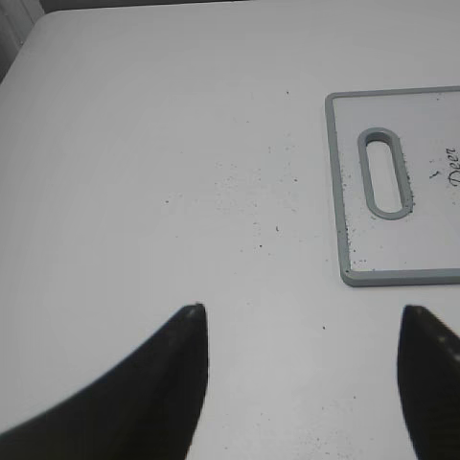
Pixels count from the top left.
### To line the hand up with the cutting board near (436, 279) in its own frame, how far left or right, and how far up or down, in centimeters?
Right: 10.7 cm; down: 10.2 cm.

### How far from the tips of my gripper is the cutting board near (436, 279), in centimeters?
About 27.0 cm.

